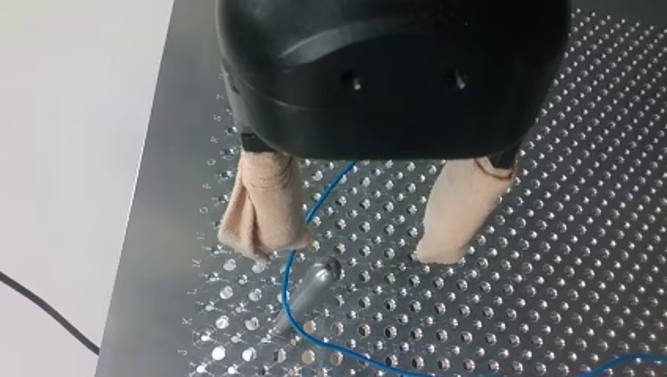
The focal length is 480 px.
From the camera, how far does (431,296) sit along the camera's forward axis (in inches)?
14.50

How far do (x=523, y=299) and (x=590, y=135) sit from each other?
19.7 centimetres

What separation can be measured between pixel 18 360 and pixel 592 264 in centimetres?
43.5

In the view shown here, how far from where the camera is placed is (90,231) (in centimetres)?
32.9

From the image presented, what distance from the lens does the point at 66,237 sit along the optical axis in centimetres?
32.4

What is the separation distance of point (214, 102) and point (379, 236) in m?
0.172

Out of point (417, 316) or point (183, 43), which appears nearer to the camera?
point (417, 316)

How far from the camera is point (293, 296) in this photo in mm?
243

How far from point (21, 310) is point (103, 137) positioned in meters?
0.132

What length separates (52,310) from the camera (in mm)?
306

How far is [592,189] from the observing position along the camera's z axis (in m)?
0.449

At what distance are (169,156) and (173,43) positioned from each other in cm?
10.9

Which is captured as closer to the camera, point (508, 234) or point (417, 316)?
point (417, 316)

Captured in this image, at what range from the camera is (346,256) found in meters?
0.364

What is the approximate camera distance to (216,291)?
33.1 cm

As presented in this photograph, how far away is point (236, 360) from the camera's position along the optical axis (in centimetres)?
31.7

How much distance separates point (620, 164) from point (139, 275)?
0.444 metres

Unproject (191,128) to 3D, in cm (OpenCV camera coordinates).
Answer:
(-11.6, -5.9, 37.6)

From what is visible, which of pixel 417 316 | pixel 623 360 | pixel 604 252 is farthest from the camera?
pixel 604 252

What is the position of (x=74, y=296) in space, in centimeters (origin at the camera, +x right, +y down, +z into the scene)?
(-17.2, 6.0, 31.2)

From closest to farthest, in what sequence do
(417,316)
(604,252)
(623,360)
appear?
(417,316), (623,360), (604,252)

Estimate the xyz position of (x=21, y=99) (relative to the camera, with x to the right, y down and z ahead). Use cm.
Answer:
(-23.6, -7.7, 35.6)

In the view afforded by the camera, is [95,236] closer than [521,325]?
Yes
